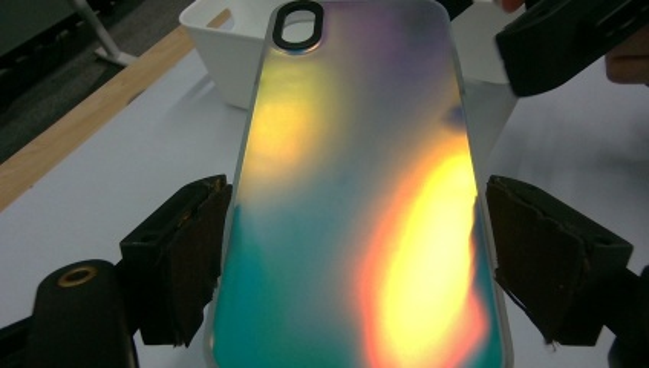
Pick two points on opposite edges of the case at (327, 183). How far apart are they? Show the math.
Physical span: about 6.2 cm
Opposite edges: (234, 183), (475, 183)
Apparent span = 475 - 234 = 241 px
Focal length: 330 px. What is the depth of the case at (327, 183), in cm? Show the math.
Distance = focal length * physical span / apparent span = 330 * 6.2 / 241 = 8.5 cm
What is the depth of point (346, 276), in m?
0.074
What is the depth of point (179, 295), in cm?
6.8
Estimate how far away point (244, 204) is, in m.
0.082
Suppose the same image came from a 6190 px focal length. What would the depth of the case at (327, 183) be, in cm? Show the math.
Distance = focal length * physical span / apparent span = 6190 * 6.2 / 241 = 159.2 cm
